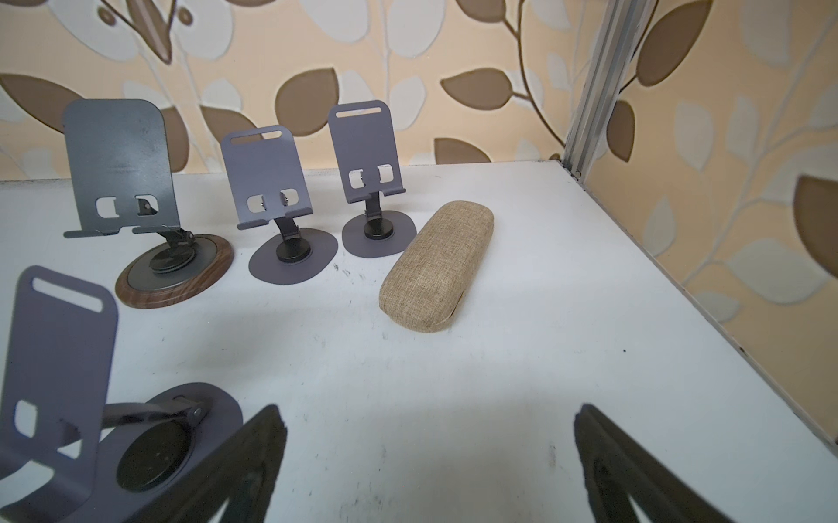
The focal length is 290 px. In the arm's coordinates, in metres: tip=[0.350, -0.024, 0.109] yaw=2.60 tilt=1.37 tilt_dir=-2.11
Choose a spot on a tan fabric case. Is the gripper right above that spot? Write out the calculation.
Tan fabric case: at (426, 284)
Going straight down, the gripper lands at: (428, 516)
Gap right in the image ≈ -0.001 m
Gap up in the image ≈ 0.123 m
Image right, in the arm's axes = (cos(yaw), sin(yaw)) = (cos(2.60), sin(2.60)) = (-0.857, 0.516)
Image up, in the arm's axes = (-sin(yaw), cos(yaw)) = (-0.516, -0.857)
Move = gap right × image right + gap up × image up = -0.001 × (-0.857, 0.516) + 0.123 × (-0.516, -0.857) = (-0.063, -0.106) m
Goal = tip + move = (0.350, -0.024) + (-0.063, -0.106) = (0.287, -0.130) m
Length of the move = √((-0.063)² + (-0.106)²) = 0.123 m
Lined up (within 0.02 m)? 0.123 ≥ 0.02, so no
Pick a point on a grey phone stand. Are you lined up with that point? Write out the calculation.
Grey phone stand: at (379, 233)
Going straight down, the gripper lands at: (428, 516)
Gap right in the image ≈ -0.052 m
Gap up in the image ≈ 0.226 m
Image right, in the arm's axes = (cos(yaw), sin(yaw)) = (cos(2.60), sin(2.60)) = (-0.857, 0.516)
Image up, in the arm's axes = (-sin(yaw), cos(yaw)) = (-0.516, -0.857)
Move = gap right × image right + gap up × image up = -0.052 × (-0.857, 0.516) + 0.226 × (-0.516, -0.857) = (-0.072, -0.221) m
Goal = tip + move = (0.350, -0.024) + (-0.072, -0.221) = (0.278, -0.245) m
Length of the move = √((-0.072)² + (-0.221)²) = 0.232 m
Lined up (within 0.02 m)? 0.232 ≥ 0.02, so no
